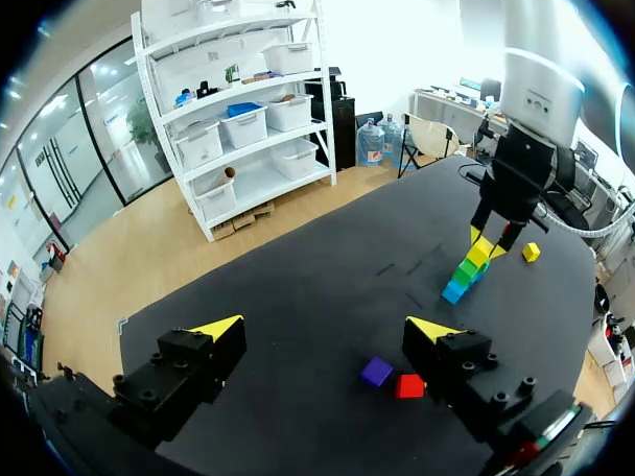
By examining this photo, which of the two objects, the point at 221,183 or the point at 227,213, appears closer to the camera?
the point at 221,183

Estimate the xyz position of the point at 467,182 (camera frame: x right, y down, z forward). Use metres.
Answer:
(0.453, -0.171, 0.539)

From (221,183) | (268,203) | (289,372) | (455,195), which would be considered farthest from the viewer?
(268,203)

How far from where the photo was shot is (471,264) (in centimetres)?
27.6

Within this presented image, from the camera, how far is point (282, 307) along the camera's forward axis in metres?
0.333

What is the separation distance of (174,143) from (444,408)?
58.91 inches

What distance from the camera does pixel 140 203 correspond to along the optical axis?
216.2 cm

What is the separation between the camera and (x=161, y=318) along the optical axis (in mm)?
320

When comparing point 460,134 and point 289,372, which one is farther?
point 460,134

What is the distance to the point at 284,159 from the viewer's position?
5.086 ft

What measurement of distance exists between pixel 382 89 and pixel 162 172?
3.114m

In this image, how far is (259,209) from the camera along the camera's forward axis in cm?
163.1

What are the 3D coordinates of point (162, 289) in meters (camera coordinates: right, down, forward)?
(-1.097, 0.361, 1.241)

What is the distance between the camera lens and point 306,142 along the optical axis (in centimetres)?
165.2

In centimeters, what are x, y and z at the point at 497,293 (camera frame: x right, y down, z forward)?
(32.6, 10.1, 29.1)

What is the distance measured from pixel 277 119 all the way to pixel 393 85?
166.3 centimetres

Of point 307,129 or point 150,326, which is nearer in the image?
point 150,326

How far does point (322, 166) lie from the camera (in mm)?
1809

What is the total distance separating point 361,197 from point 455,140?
1270mm

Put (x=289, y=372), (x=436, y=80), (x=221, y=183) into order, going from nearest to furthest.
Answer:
(x=289, y=372) < (x=221, y=183) < (x=436, y=80)

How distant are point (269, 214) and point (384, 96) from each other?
188.7 centimetres

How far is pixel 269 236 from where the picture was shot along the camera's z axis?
151.5 centimetres

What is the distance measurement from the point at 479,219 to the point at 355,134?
182.8 cm
